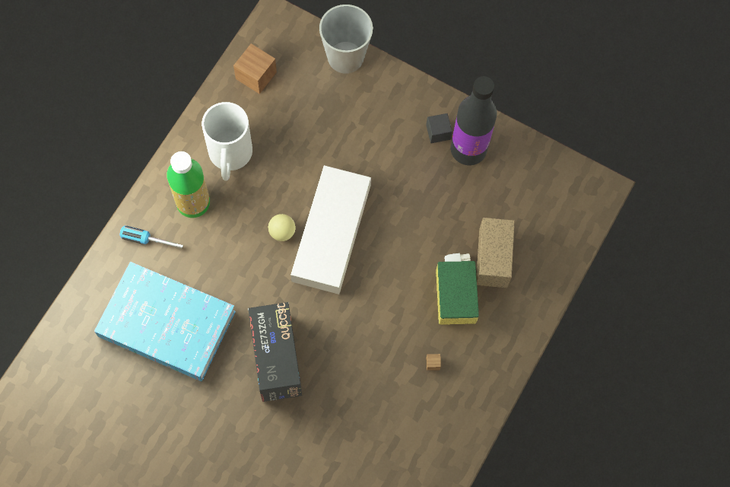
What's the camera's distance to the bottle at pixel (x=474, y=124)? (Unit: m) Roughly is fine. about 2.0 m
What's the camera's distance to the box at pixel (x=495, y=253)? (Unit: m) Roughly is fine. about 2.0 m
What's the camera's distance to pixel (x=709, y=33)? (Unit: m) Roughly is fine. about 3.2 m
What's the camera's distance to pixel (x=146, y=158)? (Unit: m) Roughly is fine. about 3.0 m
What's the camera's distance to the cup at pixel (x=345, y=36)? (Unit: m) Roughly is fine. about 2.1 m
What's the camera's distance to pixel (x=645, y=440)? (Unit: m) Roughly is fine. about 2.8 m
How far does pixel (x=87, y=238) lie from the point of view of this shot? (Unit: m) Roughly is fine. about 2.9 m
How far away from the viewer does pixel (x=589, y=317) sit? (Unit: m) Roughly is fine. about 2.9 m
